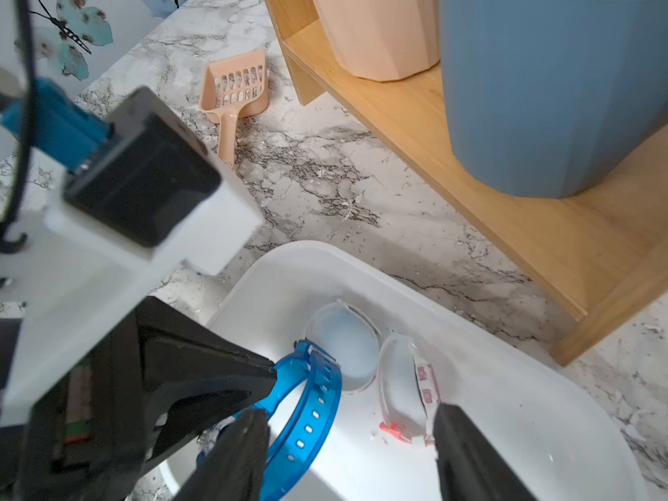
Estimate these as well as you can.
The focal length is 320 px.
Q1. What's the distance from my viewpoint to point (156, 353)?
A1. 11.6cm

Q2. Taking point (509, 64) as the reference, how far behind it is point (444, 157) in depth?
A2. 9.9cm

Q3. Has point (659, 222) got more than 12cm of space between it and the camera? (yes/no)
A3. yes

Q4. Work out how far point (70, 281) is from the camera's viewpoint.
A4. 8.7cm

